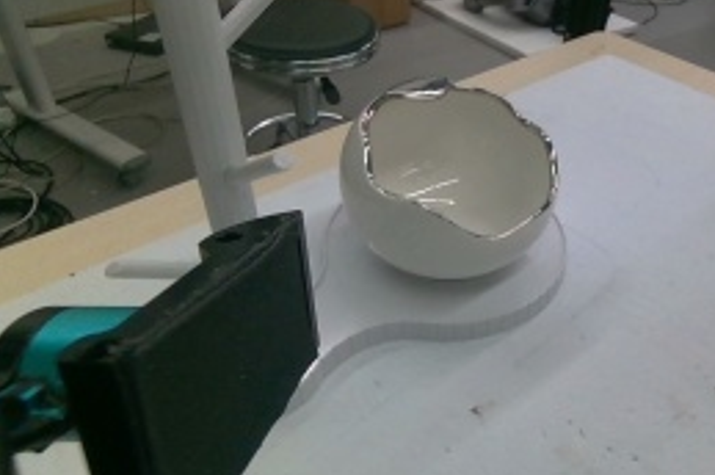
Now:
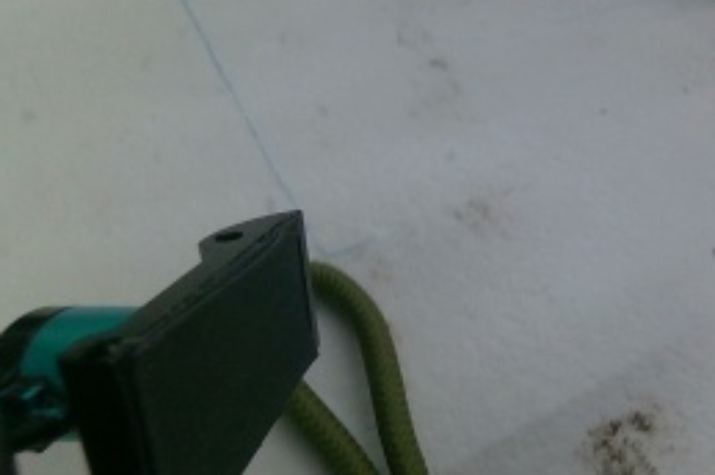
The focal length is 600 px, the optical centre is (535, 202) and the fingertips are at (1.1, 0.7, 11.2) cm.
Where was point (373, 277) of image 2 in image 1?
out of view
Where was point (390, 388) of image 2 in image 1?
out of view
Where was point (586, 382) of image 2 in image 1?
out of view
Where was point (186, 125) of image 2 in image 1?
out of view
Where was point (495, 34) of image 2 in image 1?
[296, 466]
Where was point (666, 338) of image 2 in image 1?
out of view
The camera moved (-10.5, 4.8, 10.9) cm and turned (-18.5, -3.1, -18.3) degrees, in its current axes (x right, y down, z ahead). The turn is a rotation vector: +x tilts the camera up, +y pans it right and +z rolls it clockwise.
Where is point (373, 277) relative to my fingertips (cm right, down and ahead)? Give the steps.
Same point in image 1: out of view, so can't triangulate
Depth by eye ≈ 14.9 cm
Right of the camera = (x - centre x) · depth / focal length = (373 - 535) · 14.9 / 600 = -4.0 cm
Down from the camera = (y - centre y) · depth / focal length = (277 - 202) · 14.9 / 600 = 1.9 cm
Offset = (right, down, depth) - fingertips = (-4.0, 1.9, 14.9) - (1.1, 0.7, 11.2) = (-5.1, 1.2, 3.7) cm
Between the fingers? no
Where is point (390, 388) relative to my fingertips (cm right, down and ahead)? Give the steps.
Same point in image 1: out of view, so can't triangulate
Depth by eye ≈ 13.3 cm
Right of the camera = (x - centre x) · depth / focal length = (390 - 535) · 13.3 / 600 = -3.2 cm
Down from the camera = (y - centre y) · depth / focal length = (388 - 202) · 13.3 / 600 = 4.1 cm
Offset = (right, down, depth) - fingertips = (-3.2, 4.1, 13.3) - (1.1, 0.7, 11.2) = (-4.3, 3.4, 2.1) cm
Between the fingers? no
